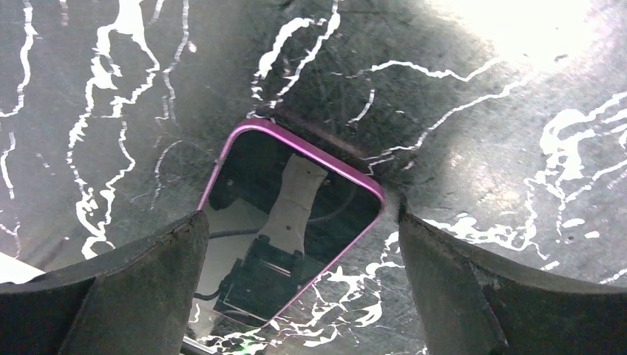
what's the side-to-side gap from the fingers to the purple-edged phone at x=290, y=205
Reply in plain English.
Something like 5 mm to the left.
